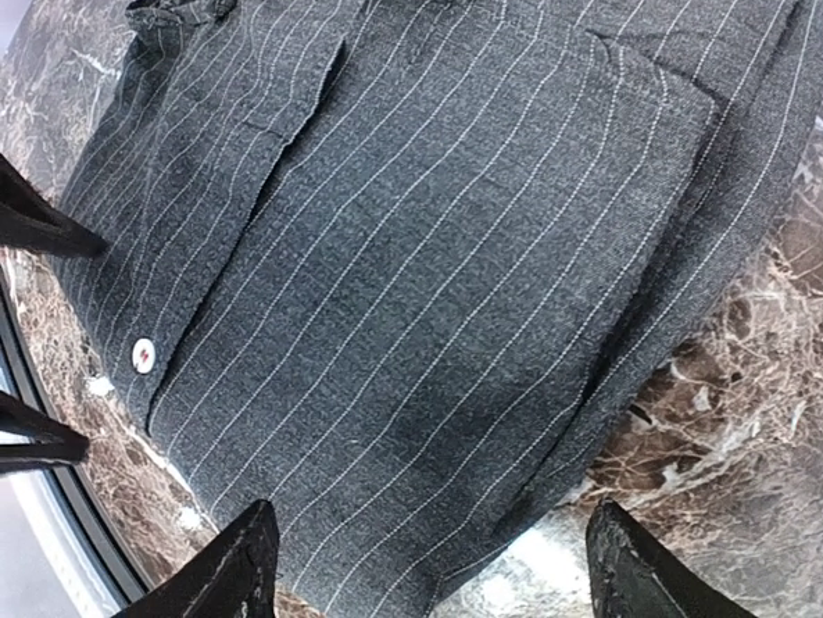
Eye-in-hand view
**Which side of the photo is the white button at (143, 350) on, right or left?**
left

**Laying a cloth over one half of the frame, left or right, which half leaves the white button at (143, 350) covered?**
left

